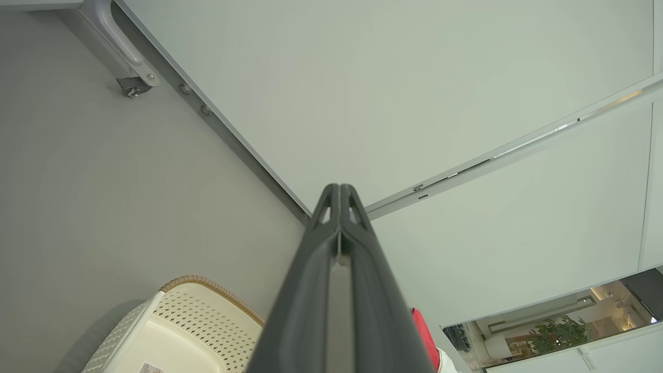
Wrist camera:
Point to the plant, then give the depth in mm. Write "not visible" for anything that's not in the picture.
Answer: 557,331, 3591 millimeters
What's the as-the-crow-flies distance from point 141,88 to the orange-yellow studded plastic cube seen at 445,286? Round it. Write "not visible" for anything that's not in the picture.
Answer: not visible
